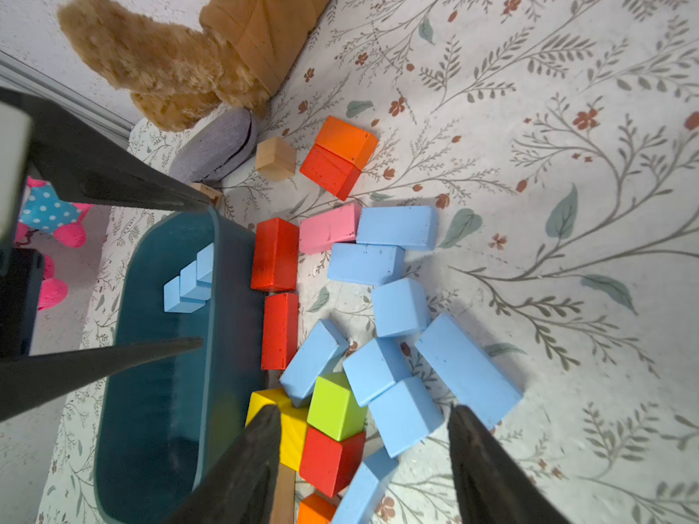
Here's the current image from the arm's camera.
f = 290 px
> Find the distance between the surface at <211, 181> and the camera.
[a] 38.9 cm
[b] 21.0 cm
a
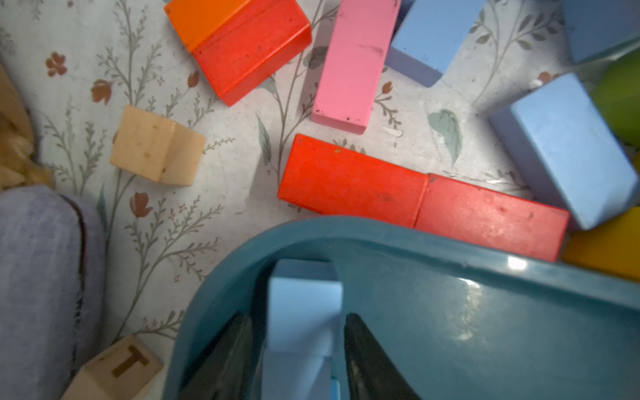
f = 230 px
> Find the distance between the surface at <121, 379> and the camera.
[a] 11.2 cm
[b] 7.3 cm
a
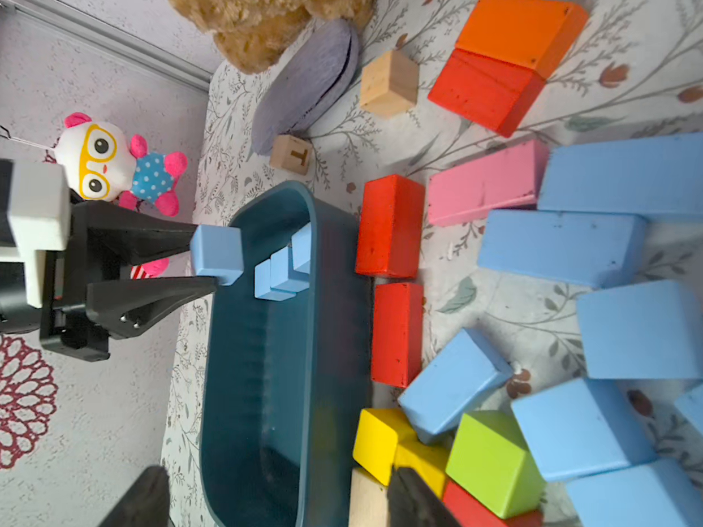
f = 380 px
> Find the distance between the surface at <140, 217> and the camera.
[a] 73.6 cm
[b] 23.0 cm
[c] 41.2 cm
b
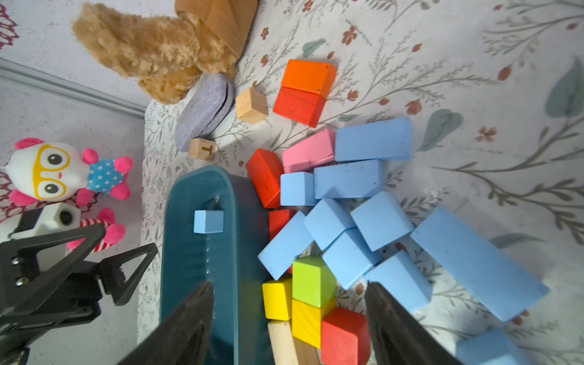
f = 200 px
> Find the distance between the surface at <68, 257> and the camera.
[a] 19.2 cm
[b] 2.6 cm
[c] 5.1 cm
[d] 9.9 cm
a
